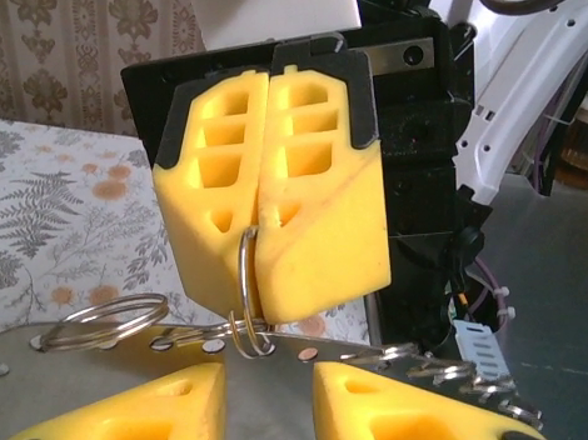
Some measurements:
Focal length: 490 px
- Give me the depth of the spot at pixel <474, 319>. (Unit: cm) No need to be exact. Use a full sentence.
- From where the picture was taken, the spot at pixel <474, 319> is about 53 centimeters away.
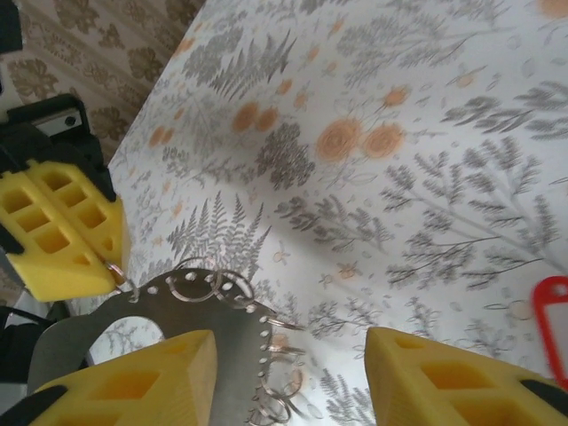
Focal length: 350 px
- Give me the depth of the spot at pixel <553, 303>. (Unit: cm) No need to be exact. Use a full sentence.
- From where the picture was taken, the spot at pixel <553, 303> is about 15 centimeters away.
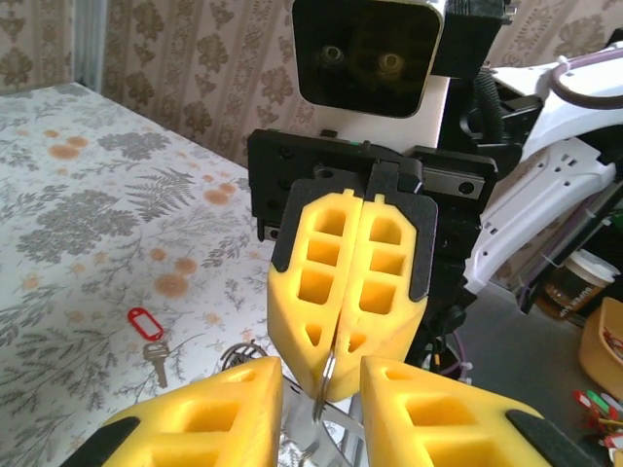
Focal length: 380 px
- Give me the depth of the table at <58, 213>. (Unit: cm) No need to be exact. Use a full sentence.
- From where the picture was taken, the table at <58, 213> is about 49 centimeters away.
